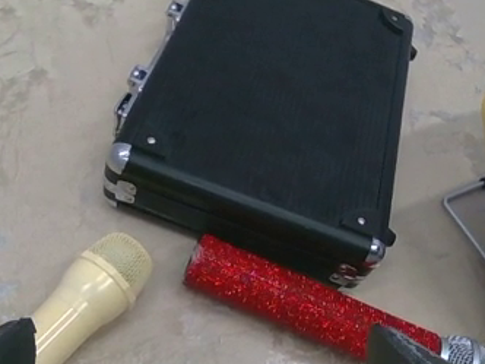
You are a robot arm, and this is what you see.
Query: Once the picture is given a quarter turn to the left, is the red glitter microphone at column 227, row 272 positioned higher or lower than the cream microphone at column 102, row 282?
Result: higher
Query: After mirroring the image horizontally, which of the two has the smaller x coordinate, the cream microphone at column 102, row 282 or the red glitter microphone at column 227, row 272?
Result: the red glitter microphone
